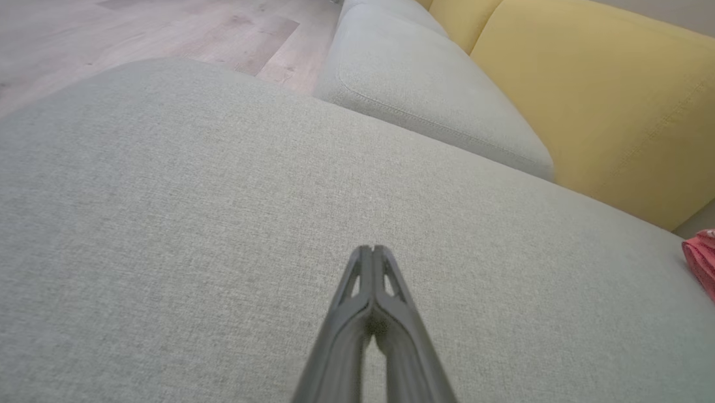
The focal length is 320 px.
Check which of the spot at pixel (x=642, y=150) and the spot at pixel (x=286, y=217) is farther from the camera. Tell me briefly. I'd go with the spot at pixel (x=642, y=150).
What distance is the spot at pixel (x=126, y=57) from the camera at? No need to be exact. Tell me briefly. It's about 1106 mm away.
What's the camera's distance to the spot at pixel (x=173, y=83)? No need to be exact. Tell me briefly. Depth: 350 mm.
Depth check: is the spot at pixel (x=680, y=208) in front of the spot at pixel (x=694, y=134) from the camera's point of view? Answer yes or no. no
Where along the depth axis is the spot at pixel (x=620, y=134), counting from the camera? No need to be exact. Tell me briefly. 644 mm or so.
